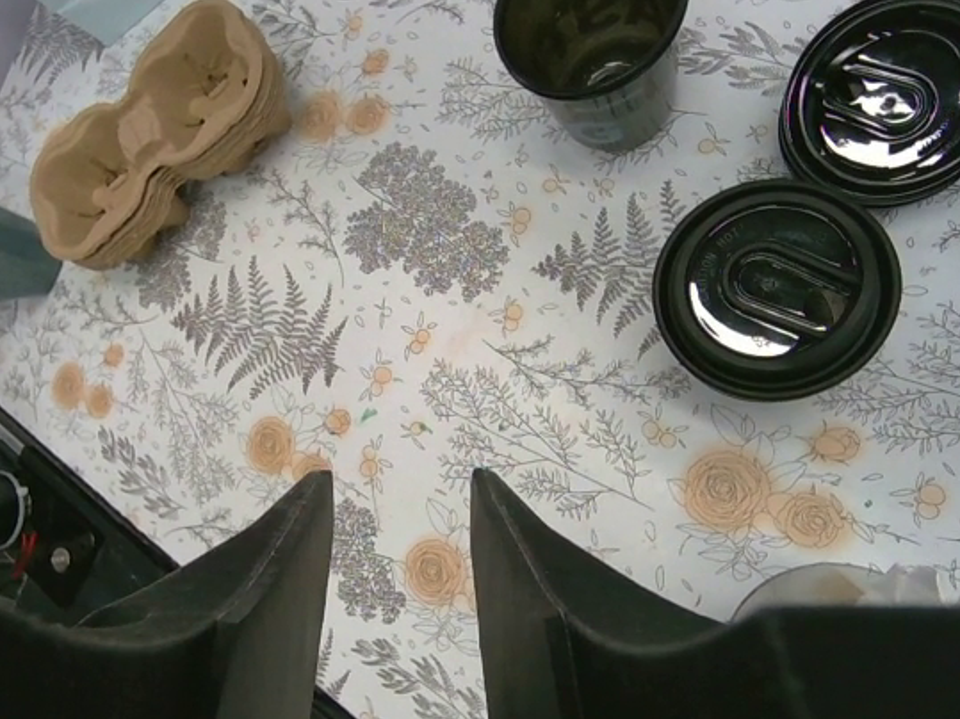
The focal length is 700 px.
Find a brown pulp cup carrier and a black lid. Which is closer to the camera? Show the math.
Brown pulp cup carrier: pixel (182, 107), depth ≈ 51.2 cm
Black lid: pixel (775, 289), depth ≈ 26.8 cm
Compare the depths: 26.8 < 51.2
Closer: black lid
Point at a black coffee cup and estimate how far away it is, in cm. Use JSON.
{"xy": [586, 31], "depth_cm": 39.1}
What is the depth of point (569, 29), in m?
0.385
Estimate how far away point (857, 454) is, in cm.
33.9
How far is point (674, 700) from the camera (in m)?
0.045
